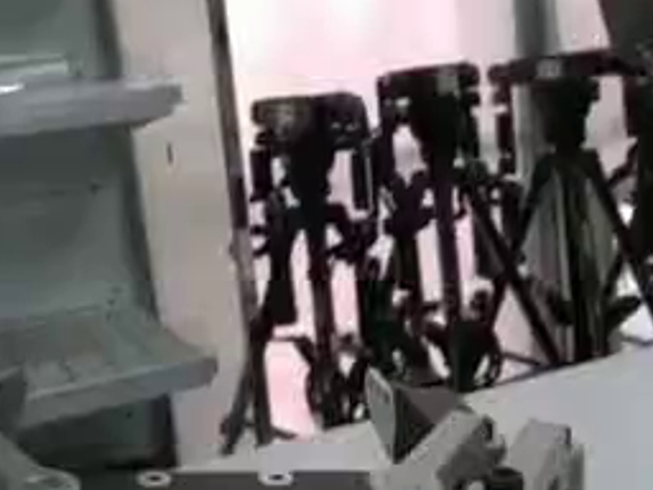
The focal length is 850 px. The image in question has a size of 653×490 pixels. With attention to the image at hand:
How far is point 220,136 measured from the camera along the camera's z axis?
1.013m

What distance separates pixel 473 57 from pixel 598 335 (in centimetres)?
74.4

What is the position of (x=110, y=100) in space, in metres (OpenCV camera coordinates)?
(-0.274, -0.184, 1.039)

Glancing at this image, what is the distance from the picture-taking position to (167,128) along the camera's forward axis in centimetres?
119.4

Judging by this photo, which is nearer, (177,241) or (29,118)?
(29,118)

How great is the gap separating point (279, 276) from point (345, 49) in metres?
0.656

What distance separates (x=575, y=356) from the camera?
65.43 inches

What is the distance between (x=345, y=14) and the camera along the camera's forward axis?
185.3 cm

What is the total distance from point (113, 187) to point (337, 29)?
27.19 inches

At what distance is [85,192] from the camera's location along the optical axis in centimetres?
138.3

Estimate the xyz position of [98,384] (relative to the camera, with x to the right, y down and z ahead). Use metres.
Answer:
(-0.294, 0.180, 1.065)

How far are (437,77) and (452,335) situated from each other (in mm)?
423

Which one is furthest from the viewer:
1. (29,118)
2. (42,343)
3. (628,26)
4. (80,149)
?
(628,26)

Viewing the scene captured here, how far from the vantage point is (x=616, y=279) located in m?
1.659

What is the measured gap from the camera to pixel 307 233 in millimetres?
1350

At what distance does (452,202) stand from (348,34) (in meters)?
0.545

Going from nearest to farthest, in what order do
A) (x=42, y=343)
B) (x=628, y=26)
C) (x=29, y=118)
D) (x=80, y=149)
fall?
(x=29, y=118)
(x=42, y=343)
(x=80, y=149)
(x=628, y=26)

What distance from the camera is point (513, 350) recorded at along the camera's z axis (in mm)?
1781

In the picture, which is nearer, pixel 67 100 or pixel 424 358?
pixel 67 100

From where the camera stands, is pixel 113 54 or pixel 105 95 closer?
pixel 105 95

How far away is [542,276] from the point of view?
6.300 ft

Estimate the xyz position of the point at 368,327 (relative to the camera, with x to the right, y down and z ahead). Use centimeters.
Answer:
(5.4, 11.9, 127.6)

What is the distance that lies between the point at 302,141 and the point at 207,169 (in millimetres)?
263
